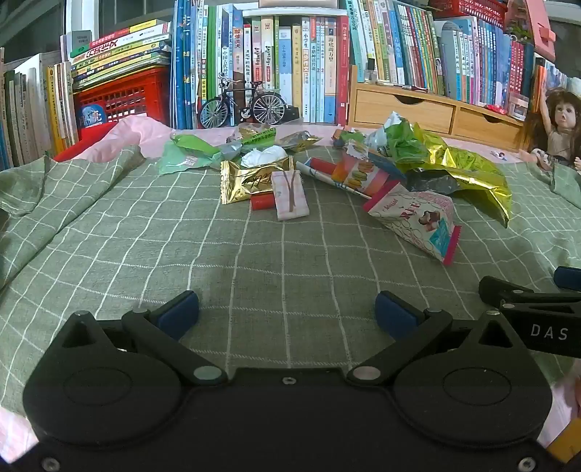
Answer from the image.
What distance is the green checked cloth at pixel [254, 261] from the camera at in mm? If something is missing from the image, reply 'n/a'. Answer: I'd estimate 180 millimetres.
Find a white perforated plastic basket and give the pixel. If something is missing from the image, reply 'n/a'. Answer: n/a
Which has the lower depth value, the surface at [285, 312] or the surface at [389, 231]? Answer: The surface at [285, 312] is the nearer one.
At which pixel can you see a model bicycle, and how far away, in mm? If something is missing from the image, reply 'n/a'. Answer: [243, 105], 492 millimetres
